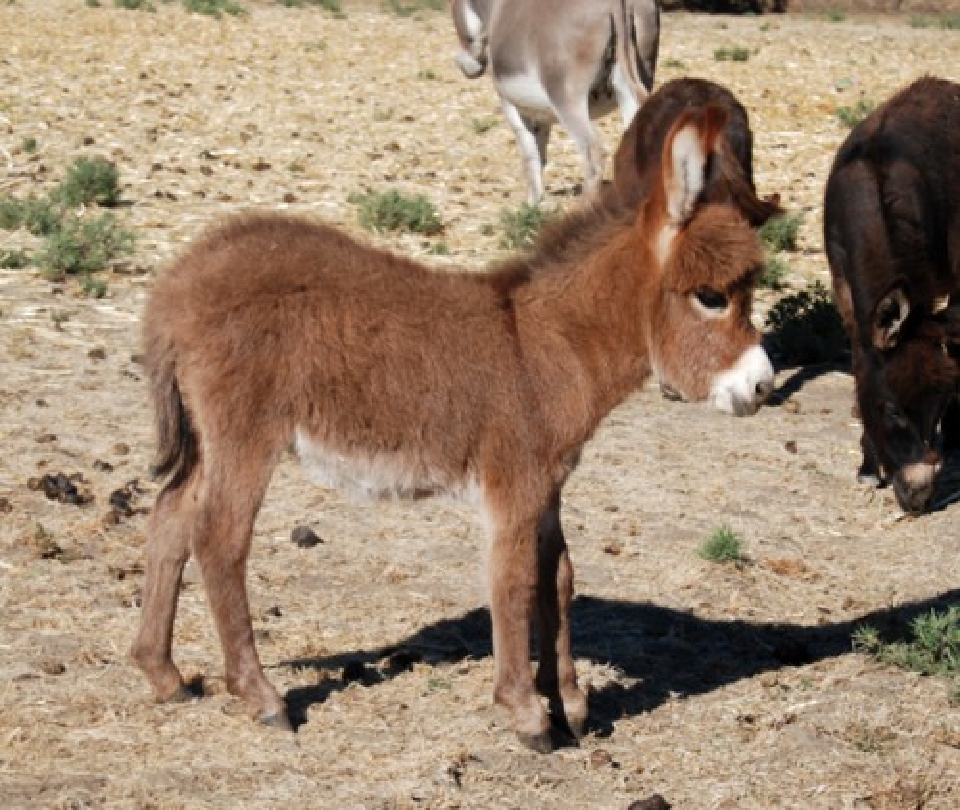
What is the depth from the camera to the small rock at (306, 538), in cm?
712.5
